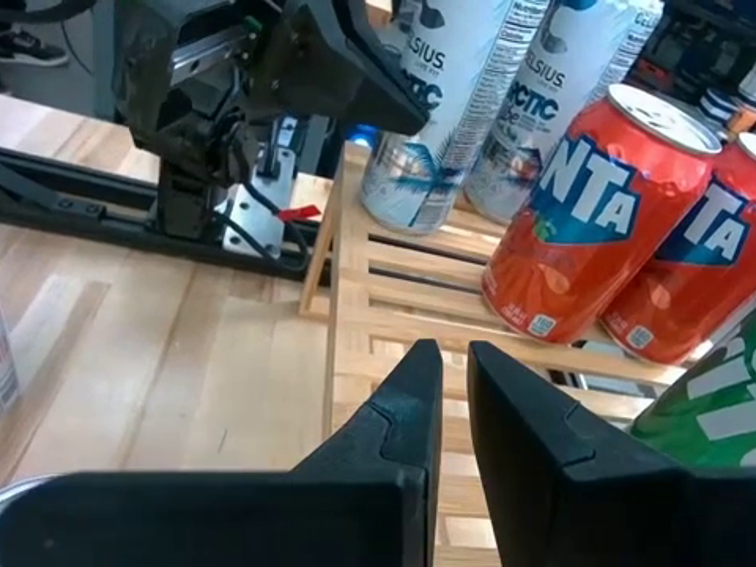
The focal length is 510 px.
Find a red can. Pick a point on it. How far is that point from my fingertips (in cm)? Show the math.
Where the fingertips would meet: pixel (465, 366), depth ≈ 10.9 cm
Red can: pixel (624, 181), depth ≈ 20.5 cm
Ahead = object depth - fingertip depth = 20.5 - 10.9 = 9.6 cm
Right of the fingertips ≈ 7.3 cm
Down from the fingertips ≈ -5.8 cm
Distance = √(ahead² + right² + down²) = √(9.6² + 7.3² + (-5.8)²) = 13.4 cm
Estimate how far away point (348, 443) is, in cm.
6.4
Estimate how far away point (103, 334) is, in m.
0.373
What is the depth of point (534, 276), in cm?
24.5
